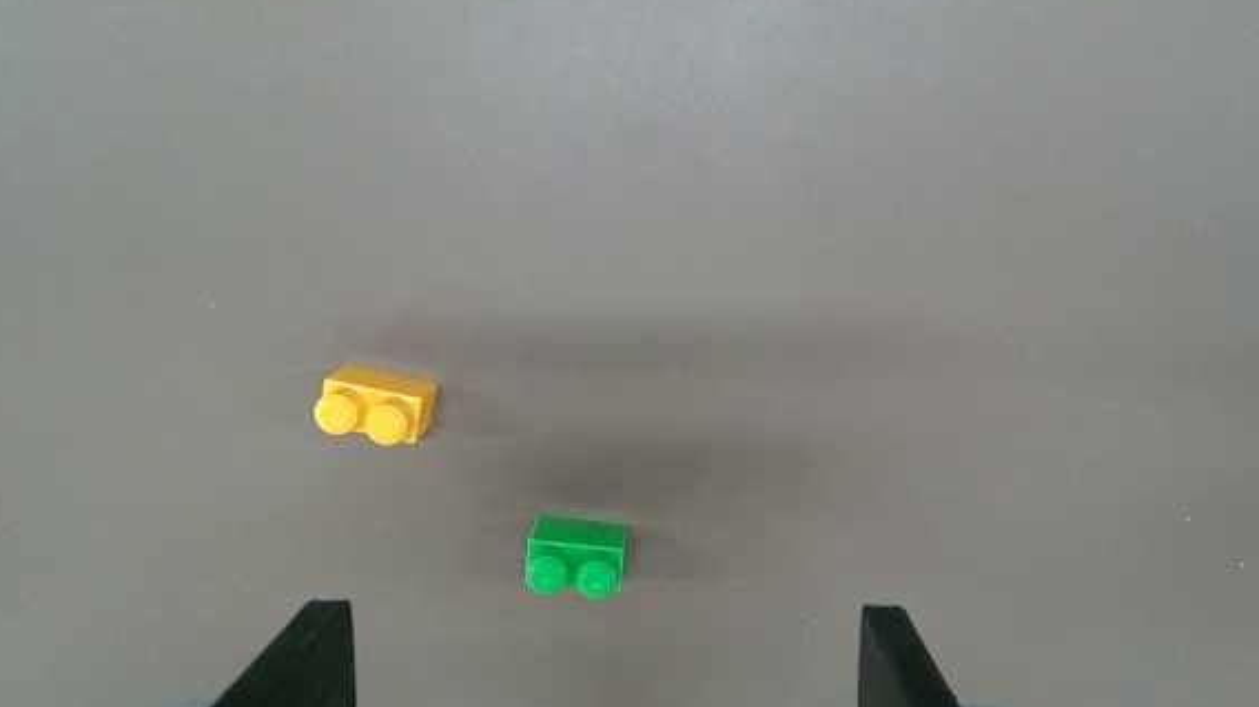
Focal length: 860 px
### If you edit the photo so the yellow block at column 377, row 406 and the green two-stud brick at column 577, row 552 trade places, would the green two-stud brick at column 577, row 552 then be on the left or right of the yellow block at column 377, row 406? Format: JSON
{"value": "left"}

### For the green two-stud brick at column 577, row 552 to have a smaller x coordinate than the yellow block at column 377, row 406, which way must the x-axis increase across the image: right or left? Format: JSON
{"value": "left"}

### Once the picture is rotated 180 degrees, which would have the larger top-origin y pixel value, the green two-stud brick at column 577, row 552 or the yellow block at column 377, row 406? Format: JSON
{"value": "the yellow block"}

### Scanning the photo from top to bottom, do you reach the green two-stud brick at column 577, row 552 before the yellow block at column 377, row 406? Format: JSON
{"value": "no"}

